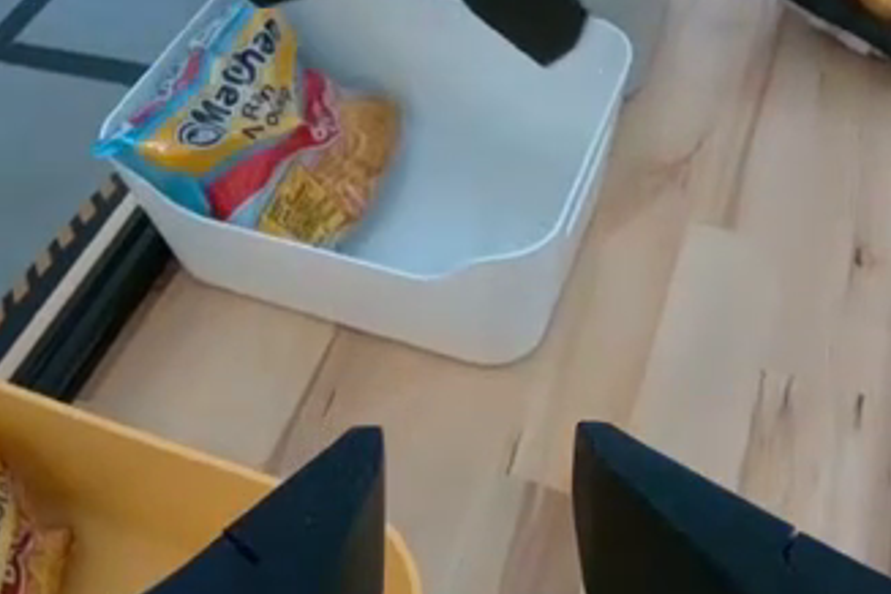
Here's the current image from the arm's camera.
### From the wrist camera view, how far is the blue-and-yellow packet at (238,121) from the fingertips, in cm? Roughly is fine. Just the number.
30

